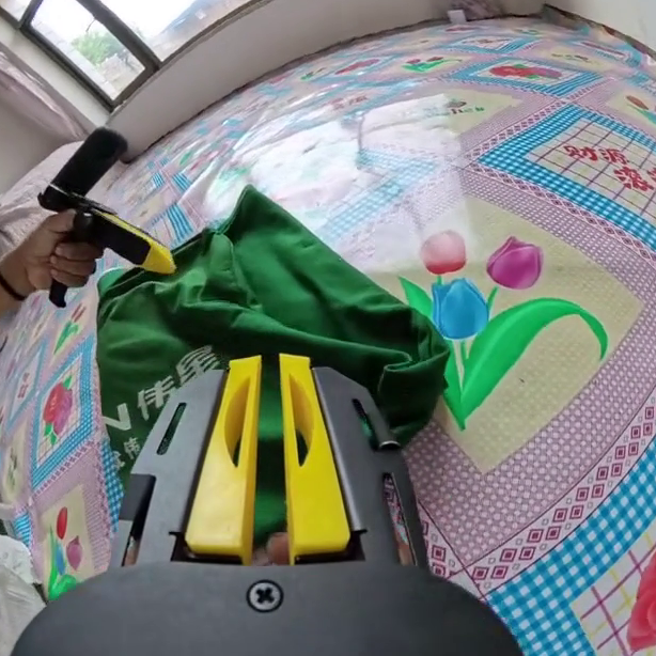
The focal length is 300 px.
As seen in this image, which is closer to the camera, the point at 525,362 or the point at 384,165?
the point at 525,362

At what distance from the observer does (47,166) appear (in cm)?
130.6

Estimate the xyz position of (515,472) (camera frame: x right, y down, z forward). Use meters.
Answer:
(0.113, 0.079, 0.145)

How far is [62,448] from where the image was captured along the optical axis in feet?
1.06

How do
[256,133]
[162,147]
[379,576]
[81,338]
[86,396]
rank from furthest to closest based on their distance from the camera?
1. [162,147]
2. [256,133]
3. [81,338]
4. [86,396]
5. [379,576]

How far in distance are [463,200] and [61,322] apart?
920mm

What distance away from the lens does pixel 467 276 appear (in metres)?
0.23

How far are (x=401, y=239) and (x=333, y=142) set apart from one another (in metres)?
0.29

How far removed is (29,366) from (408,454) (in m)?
1.02

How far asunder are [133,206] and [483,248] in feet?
3.50

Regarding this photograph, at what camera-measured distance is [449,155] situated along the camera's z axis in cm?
32.1

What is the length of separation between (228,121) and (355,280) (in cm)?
107.6

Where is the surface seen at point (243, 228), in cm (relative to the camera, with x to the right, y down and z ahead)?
(-10.6, -13.2, 37.0)

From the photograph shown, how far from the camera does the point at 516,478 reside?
0.14 meters

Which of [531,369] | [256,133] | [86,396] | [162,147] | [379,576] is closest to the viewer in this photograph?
[379,576]

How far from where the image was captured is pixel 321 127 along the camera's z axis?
0.52m

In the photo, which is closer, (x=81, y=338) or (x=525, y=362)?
(x=525, y=362)

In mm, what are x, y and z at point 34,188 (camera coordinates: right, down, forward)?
(-1810, -1001, 1219)

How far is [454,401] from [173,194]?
0.80 meters

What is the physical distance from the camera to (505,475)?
0.15m

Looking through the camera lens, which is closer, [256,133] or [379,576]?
[379,576]

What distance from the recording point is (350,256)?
0.953 ft

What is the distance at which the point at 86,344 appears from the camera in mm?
451
